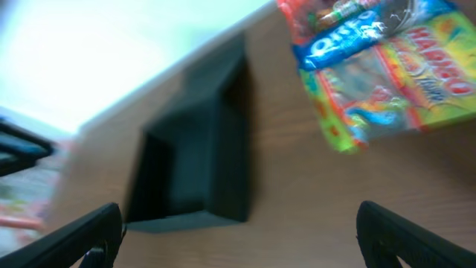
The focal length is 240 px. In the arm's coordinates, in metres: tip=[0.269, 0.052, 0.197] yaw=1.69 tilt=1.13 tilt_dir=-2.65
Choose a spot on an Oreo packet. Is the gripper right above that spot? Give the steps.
Oreo packet: at (396, 14)
Going straight down, the gripper lands at: (367, 260)
Offset right in the picture ≈ 0.108 m
Offset up in the picture ≈ 0.247 m
Picture right, in the arm's axes = (cos(yaw), sin(yaw)) = (cos(1.69), sin(1.69)) = (-0.119, 0.993)
Picture up, in the arm's axes = (-sin(yaw), cos(yaw)) = (-0.993, -0.119)
Move = offset right · picture right + offset up · picture up = 0.108 · (-0.119, 0.993) + 0.247 · (-0.993, -0.119) = (-0.258, 0.078) m
Target = tip + move = (0.269, 0.052) + (-0.258, 0.078) = (0.011, 0.130) m
Length of the move = √((-0.258)² + 0.078²) = 0.270 m
Lined up (within 0.02 m)? 0.270 ≥ 0.02, so no
